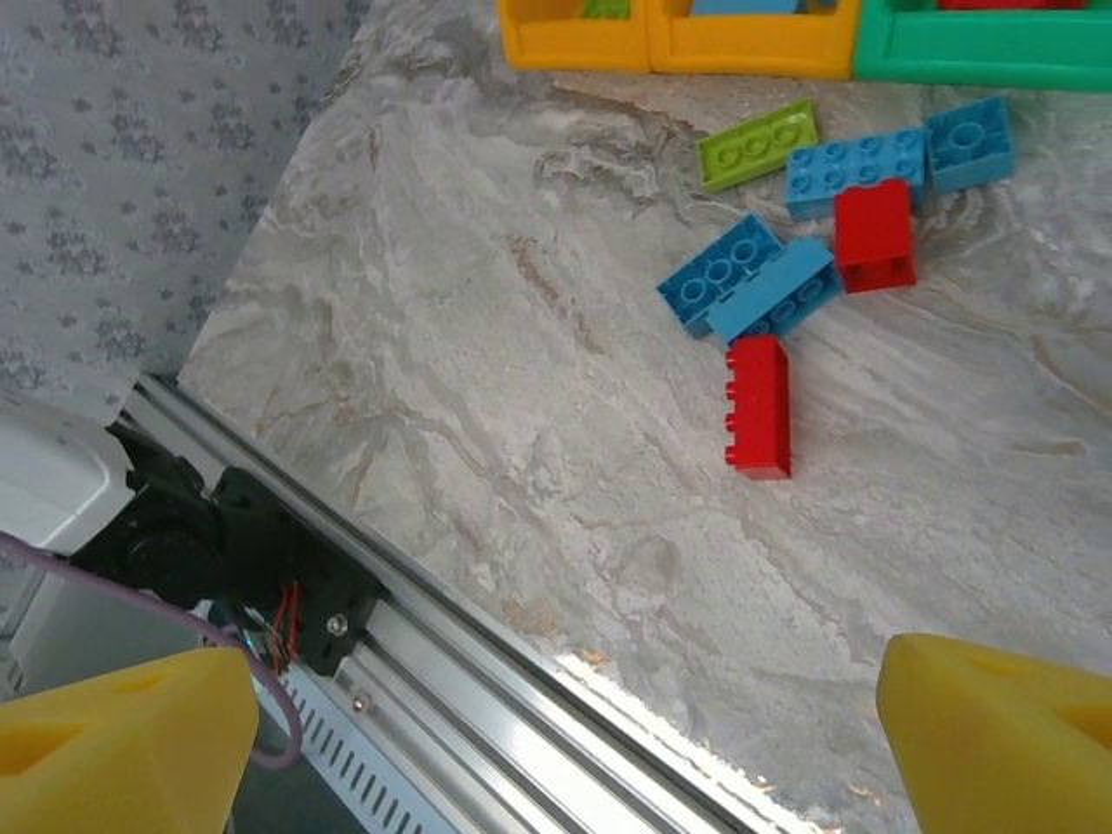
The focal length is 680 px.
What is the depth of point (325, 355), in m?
0.530
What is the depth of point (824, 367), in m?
0.333
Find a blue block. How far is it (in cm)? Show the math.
Pixel: (970, 152)
Edges: (960, 108), (978, 184)
Size in the image = sqrt((978 - 960)**2 + (184 - 108)**2) = 78 px
Real size ~ 3.7 cm
Distance from the camera = focal length * real size / size in the image = 680 * 3.7 / 78 = 32.3 cm
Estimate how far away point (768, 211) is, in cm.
37.2
